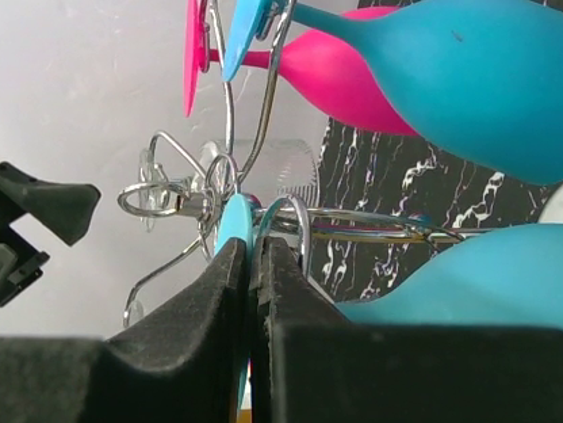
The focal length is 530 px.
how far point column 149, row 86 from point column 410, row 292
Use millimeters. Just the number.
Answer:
682
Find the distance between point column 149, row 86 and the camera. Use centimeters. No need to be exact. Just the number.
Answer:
78
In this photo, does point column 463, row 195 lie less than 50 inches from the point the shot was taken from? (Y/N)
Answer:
Y
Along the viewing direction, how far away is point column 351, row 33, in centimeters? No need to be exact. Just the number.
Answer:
23
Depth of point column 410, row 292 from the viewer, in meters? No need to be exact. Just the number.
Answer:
0.18
